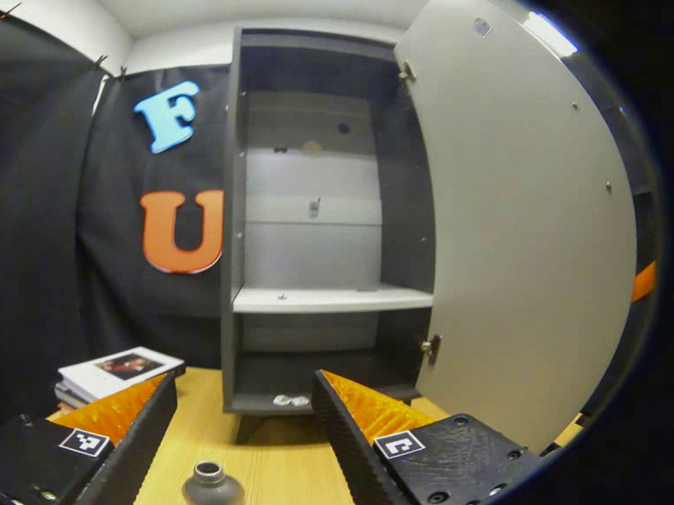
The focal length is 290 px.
In this picture, how far from the camera is the point at (112, 421)? [inches] Just the number. 2.5
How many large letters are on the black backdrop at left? There are two large letters on the black backdrop.
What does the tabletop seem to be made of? The tabletop seems to be made of light-coloured wood.
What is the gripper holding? Nothing; it's empty.
